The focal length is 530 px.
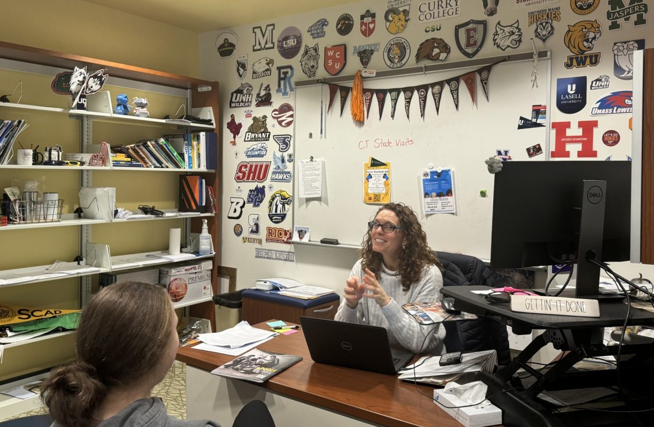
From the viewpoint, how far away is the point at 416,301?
2.41 metres

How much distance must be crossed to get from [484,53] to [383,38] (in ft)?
2.40

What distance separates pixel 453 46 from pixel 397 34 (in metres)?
0.42

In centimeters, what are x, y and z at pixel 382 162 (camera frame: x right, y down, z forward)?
(39, -35, 370)

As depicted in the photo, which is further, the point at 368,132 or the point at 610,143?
the point at 368,132

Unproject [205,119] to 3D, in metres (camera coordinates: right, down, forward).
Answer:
(-1.02, -0.79, 4.45)

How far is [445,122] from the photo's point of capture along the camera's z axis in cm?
344

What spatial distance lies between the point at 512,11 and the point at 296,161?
183cm

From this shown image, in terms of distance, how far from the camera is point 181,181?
448cm

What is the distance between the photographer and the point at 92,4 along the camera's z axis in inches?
156

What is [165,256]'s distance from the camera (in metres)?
4.25

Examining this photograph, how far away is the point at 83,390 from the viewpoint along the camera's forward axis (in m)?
1.10

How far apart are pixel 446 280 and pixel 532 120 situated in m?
1.26

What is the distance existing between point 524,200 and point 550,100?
1.82 metres

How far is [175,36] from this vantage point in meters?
4.55

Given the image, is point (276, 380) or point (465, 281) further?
point (465, 281)

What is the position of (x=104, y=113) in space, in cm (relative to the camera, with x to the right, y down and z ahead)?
(-155, -70, 371)

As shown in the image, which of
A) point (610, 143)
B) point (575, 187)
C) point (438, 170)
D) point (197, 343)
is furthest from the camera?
point (438, 170)

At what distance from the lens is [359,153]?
380 cm

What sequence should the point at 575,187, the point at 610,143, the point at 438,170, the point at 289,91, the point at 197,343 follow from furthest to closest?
the point at 289,91, the point at 438,170, the point at 610,143, the point at 197,343, the point at 575,187

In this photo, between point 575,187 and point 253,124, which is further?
point 253,124

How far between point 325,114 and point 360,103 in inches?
12.5

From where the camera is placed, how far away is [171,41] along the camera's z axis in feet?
14.8
